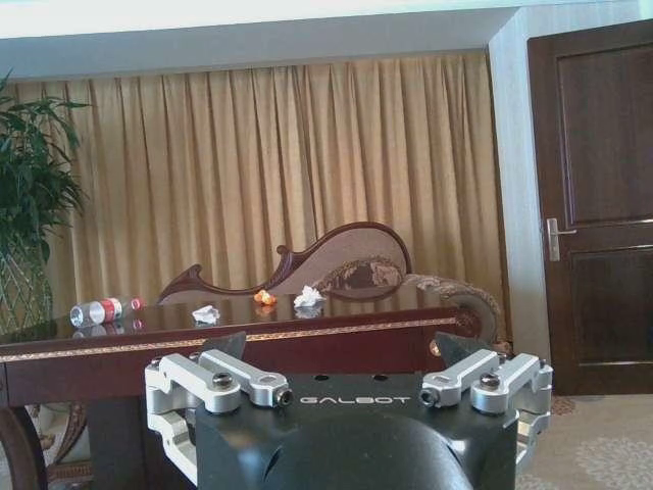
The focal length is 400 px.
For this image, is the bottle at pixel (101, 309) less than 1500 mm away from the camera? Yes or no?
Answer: Yes.
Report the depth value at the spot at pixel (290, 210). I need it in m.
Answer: 3.082 m.
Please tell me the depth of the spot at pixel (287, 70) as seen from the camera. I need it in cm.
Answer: 309.2 cm.
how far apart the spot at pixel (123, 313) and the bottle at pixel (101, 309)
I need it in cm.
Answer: 7.5 cm.
